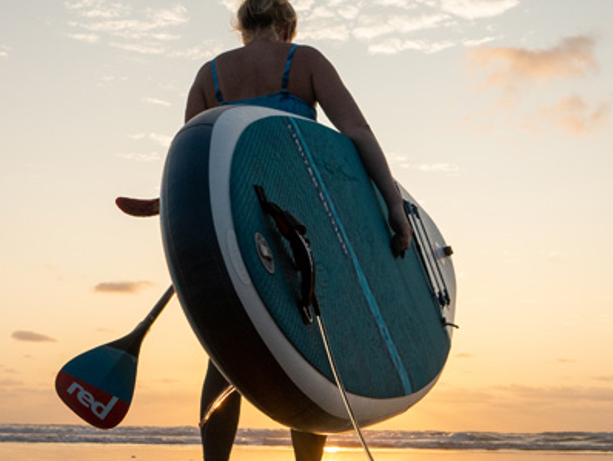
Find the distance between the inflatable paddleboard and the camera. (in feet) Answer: 8 ft.
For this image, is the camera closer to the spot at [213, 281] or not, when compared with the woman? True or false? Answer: True
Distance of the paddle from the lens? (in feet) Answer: Approximately 12 ft.
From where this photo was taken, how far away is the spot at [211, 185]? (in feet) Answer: Around 8 ft.
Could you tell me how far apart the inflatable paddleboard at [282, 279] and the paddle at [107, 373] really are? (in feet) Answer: About 4 ft.
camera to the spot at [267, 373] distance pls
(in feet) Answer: It's roughly 8 ft from the lens.
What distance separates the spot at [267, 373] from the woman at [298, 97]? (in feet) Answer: They're about 4 ft apart.
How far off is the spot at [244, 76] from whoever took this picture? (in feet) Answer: Its depth is about 11 ft.
